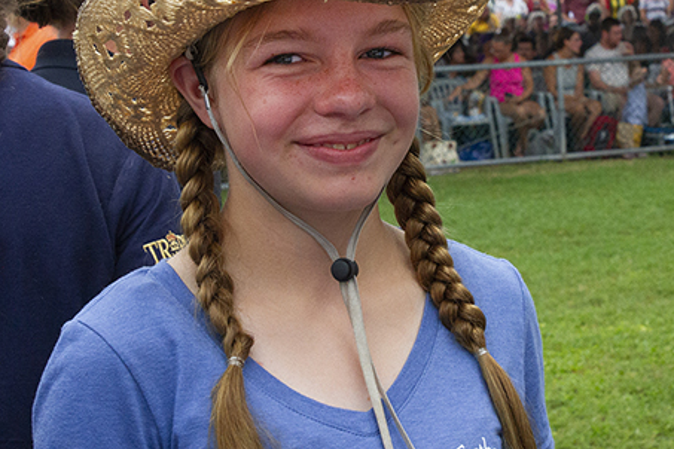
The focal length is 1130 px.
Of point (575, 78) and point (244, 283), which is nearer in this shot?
point (244, 283)

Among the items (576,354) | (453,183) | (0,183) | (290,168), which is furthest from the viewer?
(453,183)

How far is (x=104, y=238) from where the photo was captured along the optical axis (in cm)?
236

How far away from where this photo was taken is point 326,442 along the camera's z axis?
1.58 meters

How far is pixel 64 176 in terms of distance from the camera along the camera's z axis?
7.50 feet

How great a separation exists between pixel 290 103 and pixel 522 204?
972cm

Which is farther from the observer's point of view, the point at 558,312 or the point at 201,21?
the point at 558,312

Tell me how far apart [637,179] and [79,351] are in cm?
1154

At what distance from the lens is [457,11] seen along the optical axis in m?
1.87

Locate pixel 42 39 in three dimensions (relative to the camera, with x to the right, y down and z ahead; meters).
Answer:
(-0.90, -0.57, 3.51)

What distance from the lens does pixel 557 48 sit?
14785 millimetres

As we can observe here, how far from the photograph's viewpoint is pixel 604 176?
41.9ft

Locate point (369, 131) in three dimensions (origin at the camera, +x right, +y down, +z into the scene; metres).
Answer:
(0.05, -0.13, 1.64)

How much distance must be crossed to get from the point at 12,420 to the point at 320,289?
0.85 meters

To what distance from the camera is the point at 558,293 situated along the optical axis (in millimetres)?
7884

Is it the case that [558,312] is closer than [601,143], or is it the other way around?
[558,312]

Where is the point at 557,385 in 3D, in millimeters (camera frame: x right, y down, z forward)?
(1183, 869, 6052)

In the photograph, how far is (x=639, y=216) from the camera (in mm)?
10379

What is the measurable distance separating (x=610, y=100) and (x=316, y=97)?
13.0m

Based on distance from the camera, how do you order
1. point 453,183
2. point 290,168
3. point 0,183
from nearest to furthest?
point 290,168 < point 0,183 < point 453,183

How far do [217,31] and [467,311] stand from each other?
0.57m

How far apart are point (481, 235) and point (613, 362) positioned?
332cm

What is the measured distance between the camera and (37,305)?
7.48 ft
